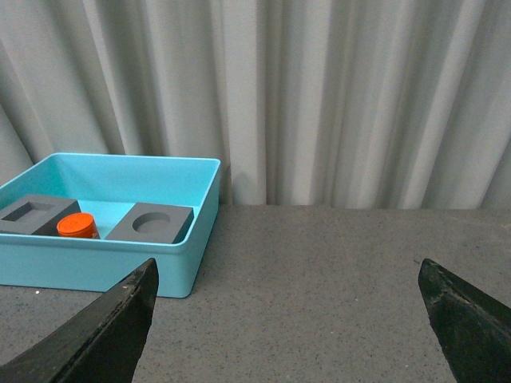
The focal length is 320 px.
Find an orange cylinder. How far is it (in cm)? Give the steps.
Location: (78, 225)
Endpoints: (57, 225), (95, 225)
Span in pixels = 95 − 57 = 38 px
True span ≈ 4.8 cm
Depth = focal length × true span ÷ span in pixels = 320 × 4.8 ÷ 38 = 40.4 cm
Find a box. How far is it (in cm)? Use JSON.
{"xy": [107, 183], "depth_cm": 60.2}
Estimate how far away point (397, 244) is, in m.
0.52
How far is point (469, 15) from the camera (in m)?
0.45
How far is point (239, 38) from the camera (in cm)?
47.4
